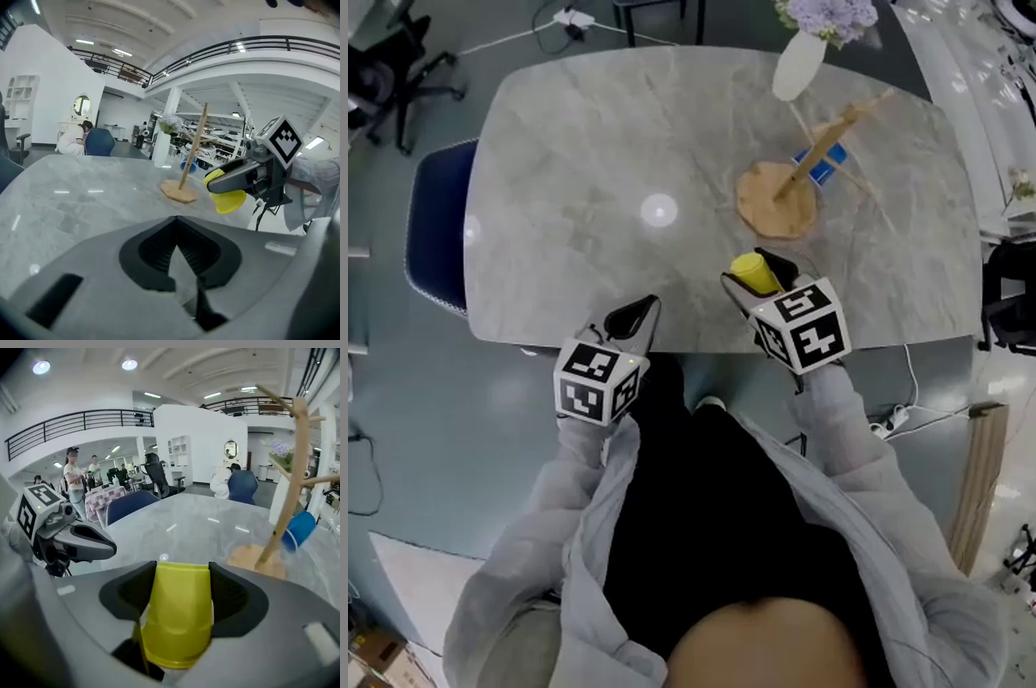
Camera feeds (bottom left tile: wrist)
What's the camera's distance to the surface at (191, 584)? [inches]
about 2.7 inches
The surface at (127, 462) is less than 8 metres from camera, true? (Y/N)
Y
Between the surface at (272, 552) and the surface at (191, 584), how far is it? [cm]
about 20.2 centimetres
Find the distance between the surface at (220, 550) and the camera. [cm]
about 26.9 centimetres
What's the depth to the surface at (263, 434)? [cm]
about 240.2 centimetres
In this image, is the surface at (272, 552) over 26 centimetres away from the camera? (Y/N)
N
